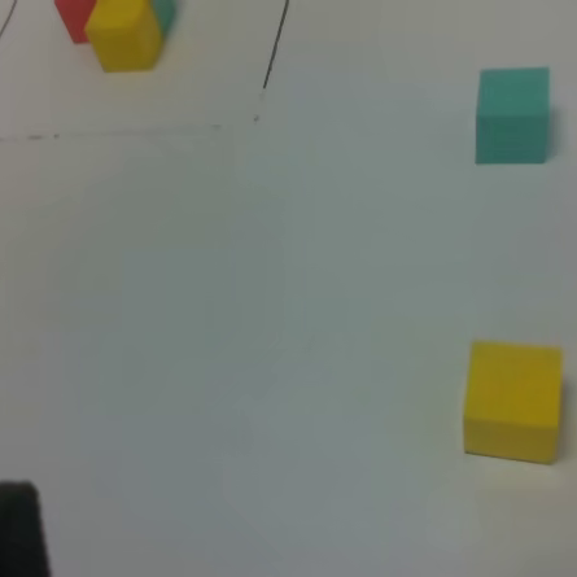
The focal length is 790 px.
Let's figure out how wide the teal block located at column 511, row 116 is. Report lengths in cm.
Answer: 4.0 cm or so.
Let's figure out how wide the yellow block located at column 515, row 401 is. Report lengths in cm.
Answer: 4.2 cm or so.
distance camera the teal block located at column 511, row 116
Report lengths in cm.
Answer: About 45.0 cm from the camera.
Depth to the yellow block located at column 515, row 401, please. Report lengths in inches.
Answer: Its depth is about 13.8 in.
